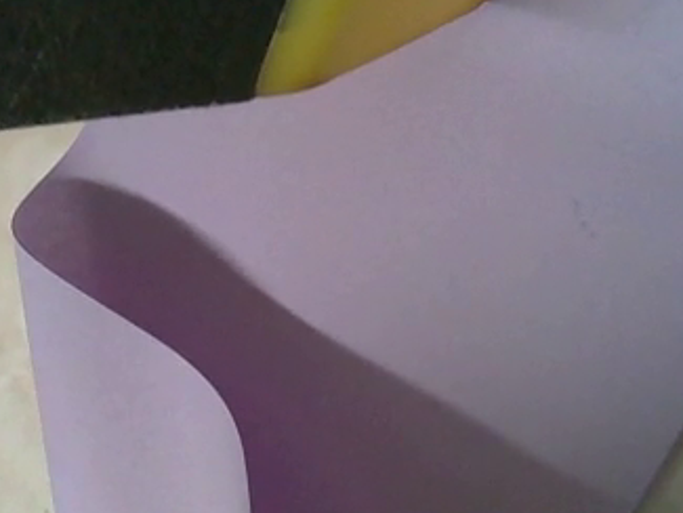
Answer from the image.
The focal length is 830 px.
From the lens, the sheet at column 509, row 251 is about 9.3 cm away.
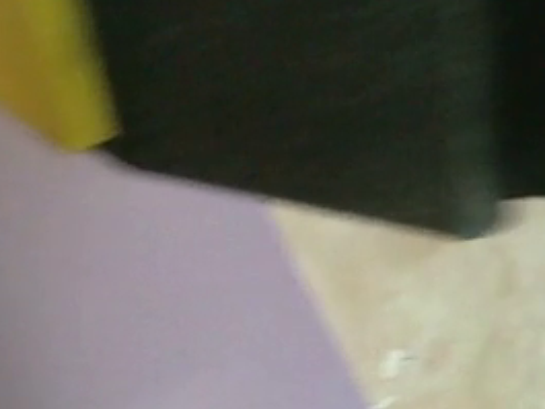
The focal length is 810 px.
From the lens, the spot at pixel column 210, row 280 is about 13.0 cm away.
